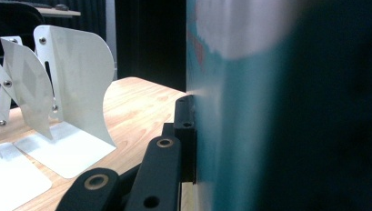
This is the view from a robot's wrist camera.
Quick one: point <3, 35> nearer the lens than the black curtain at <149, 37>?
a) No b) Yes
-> b
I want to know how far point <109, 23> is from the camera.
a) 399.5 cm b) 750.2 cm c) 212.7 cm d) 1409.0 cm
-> c
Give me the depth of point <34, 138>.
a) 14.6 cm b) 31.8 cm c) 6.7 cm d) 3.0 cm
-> b
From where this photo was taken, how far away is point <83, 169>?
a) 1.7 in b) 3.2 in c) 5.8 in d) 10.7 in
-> d
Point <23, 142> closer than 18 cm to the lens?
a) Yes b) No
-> b
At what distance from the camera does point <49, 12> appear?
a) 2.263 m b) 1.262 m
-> b
